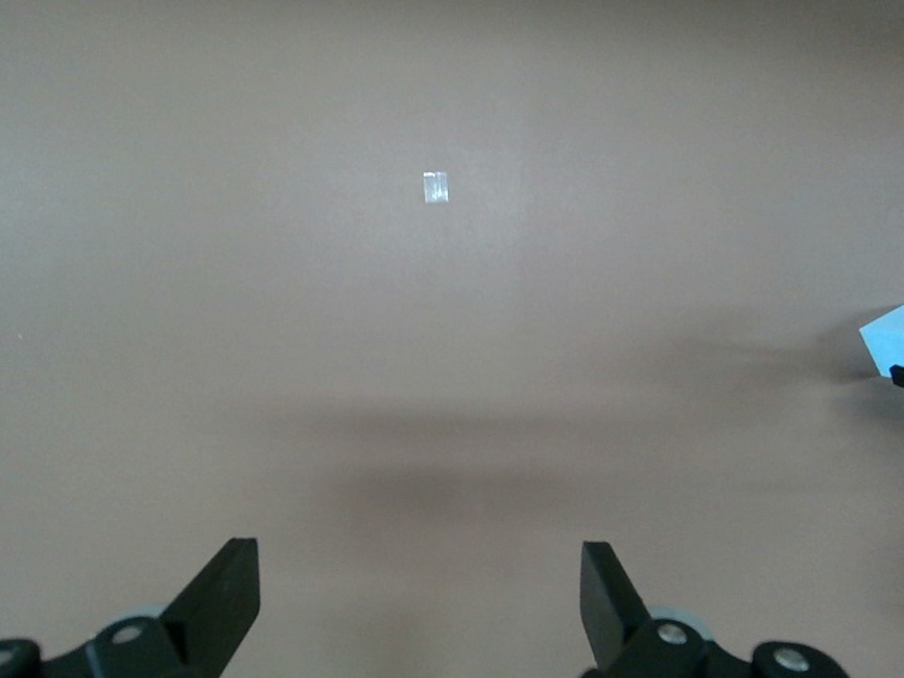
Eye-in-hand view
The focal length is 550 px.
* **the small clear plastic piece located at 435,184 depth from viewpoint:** 57.2 centimetres
